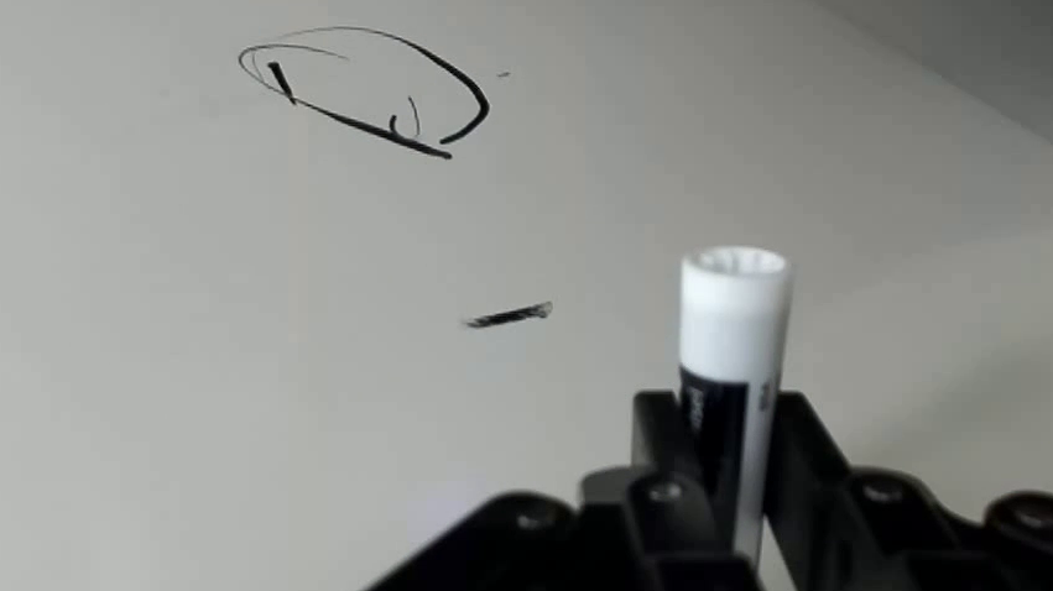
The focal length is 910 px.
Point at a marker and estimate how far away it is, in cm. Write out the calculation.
Location: (735, 276)
Endpoints: (719, 506), (739, 246)
Apparent size = √((739 - 719)² + (506 - 246)²) = 261 px
Physical size ≈ 4.4 cm
Depth = focal length · physical size / apparent size = 910 · 4.4 / 261 = 15.3 cm
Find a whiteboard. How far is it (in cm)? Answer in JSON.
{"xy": [141, 403], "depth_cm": 24.5}
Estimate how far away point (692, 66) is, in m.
0.454
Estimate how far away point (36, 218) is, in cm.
28.1
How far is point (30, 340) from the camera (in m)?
0.250
